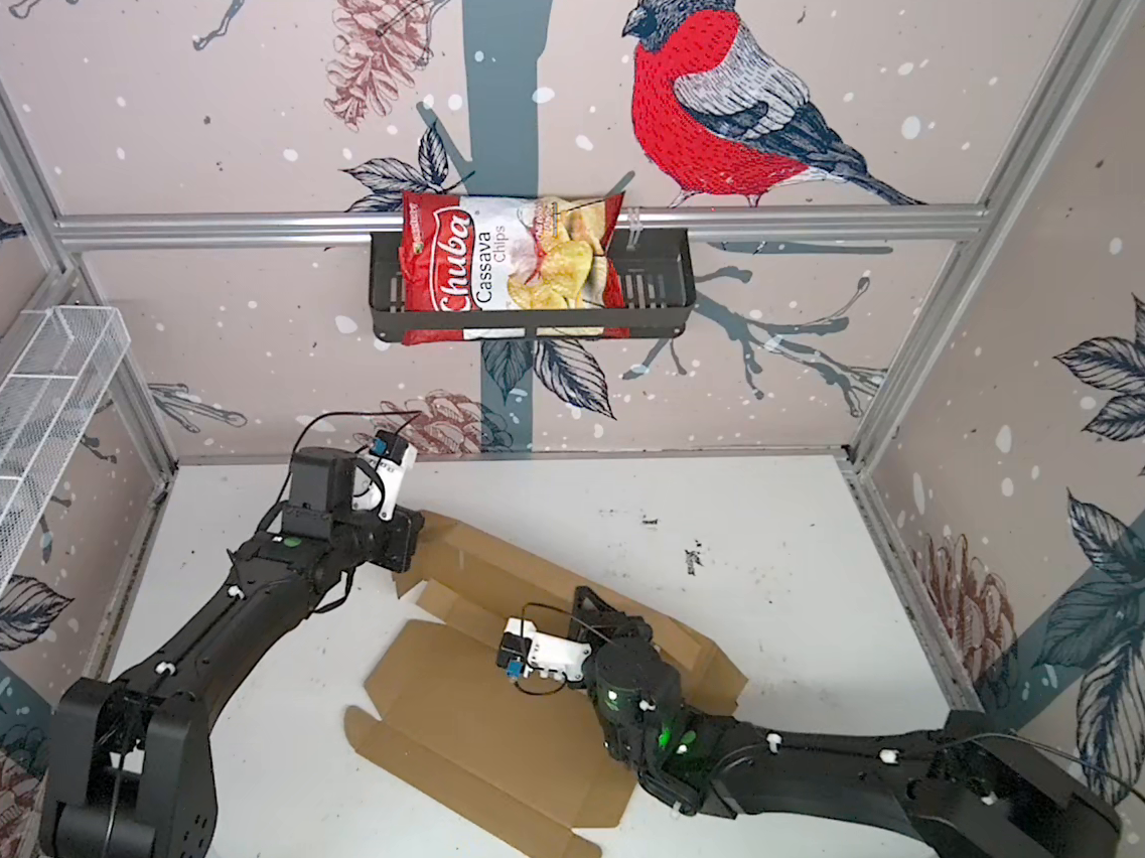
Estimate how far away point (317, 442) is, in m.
1.249
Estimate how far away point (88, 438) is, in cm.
106.0
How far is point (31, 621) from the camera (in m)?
0.926
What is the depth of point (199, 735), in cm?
46.3
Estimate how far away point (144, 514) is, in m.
1.228
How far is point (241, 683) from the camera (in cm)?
56.6
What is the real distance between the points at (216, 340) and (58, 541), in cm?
36.0
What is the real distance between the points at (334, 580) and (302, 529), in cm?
5.8
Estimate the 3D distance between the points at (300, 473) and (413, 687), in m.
0.388
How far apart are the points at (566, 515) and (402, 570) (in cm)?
42.2
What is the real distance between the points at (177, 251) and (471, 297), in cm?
41.7
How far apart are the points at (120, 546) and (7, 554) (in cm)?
44.9
